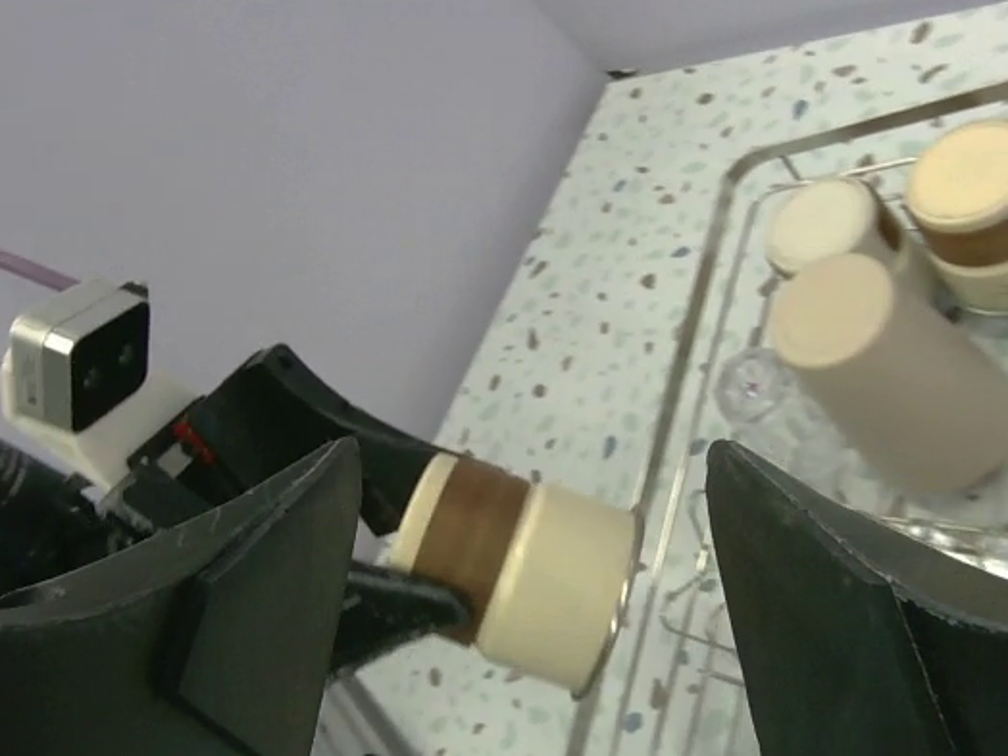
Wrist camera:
Grasp planning: width of the beige tumbler at pixel column 928, row 408?
=> 6.9 cm
From the camera, how far is the beige tumbler at pixel column 928, row 408?
=> 34.9 cm
camera to the dish rack at pixel column 662, row 731 distance pls
=> 48.7 cm
